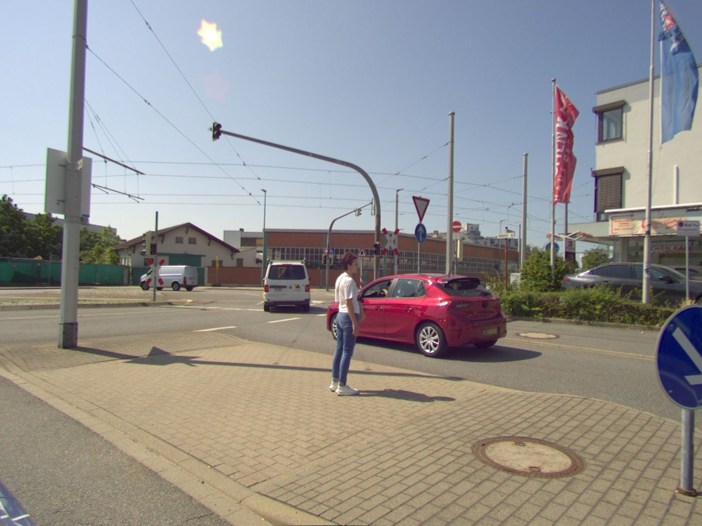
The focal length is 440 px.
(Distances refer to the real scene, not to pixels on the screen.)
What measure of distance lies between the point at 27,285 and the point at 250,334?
37.5m

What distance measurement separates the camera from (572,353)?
855cm

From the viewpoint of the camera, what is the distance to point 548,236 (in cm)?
1835

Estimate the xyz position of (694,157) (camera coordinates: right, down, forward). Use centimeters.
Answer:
(1621, -486, 2138)

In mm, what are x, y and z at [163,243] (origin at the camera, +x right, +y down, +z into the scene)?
(-23231, -2354, 53288)

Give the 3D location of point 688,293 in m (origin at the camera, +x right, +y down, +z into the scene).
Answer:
(9.23, 0.81, 12.40)

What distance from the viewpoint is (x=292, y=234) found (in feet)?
144

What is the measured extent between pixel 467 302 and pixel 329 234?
121 feet

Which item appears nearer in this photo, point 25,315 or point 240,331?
point 240,331

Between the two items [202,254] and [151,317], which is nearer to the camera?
[151,317]

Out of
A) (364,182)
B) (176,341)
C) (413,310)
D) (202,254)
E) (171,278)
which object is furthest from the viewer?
(202,254)

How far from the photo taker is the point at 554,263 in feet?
53.1

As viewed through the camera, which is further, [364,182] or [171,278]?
[171,278]

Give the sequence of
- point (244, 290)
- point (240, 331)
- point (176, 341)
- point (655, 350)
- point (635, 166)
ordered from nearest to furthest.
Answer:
point (655, 350) < point (176, 341) < point (240, 331) < point (635, 166) < point (244, 290)

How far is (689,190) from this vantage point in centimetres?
2144

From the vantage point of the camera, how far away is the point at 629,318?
10.7m

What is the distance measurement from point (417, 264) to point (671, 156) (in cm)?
2789

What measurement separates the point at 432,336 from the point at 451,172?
12819 millimetres

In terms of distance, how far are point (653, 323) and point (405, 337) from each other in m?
6.46

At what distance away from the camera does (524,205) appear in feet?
82.8

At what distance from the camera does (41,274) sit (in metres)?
38.8

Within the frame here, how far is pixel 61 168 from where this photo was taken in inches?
321

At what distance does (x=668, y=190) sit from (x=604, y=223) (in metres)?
3.12
